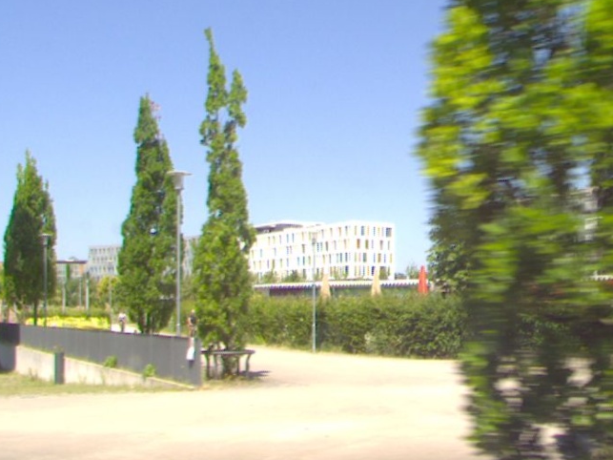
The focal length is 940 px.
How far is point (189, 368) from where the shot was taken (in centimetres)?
1882

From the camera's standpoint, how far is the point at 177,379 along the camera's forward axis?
19552 mm

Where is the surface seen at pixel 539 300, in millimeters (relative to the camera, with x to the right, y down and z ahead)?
(887, 253, 3472)

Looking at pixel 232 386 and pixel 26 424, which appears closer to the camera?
pixel 26 424

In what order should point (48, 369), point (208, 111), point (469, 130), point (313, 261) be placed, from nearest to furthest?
point (469, 130) < point (208, 111) < point (48, 369) < point (313, 261)

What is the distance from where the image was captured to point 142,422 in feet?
44.9

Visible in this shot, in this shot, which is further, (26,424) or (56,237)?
(56,237)

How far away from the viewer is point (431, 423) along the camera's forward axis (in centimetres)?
1322

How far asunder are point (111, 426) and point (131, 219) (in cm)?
1354

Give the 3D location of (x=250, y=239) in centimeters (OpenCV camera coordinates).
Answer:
(-115, 21, 2053)

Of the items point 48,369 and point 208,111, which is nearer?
point 208,111

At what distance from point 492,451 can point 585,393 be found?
7.02 meters

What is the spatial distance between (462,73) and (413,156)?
1.22 feet

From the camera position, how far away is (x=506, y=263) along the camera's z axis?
133 inches

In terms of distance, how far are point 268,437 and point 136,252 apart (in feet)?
47.7

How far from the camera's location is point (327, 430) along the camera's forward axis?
12.6m

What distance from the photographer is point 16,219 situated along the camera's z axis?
147 ft

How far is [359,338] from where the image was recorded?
3662 cm

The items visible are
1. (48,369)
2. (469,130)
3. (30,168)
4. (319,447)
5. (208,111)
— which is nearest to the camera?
(469,130)

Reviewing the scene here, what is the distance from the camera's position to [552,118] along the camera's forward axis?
3260 millimetres

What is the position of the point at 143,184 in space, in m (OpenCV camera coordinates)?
(-4.31, -1.13, 26.25)

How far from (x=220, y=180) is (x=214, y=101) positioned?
1.68 m

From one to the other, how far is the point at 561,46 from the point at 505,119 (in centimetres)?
81
